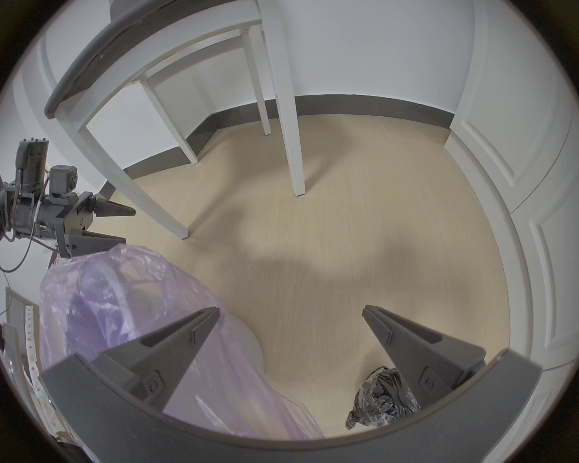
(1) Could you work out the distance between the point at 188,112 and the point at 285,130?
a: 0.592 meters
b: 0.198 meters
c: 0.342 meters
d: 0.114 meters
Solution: a
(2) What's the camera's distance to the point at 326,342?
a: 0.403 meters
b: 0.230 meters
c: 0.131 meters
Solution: b
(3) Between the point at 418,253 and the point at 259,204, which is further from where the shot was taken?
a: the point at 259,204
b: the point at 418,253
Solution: a
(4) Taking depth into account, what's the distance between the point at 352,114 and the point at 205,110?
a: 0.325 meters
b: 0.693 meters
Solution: b
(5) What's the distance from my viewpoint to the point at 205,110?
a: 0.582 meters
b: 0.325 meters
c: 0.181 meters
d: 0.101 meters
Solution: a
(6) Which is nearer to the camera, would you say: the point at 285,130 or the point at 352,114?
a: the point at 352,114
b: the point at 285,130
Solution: b
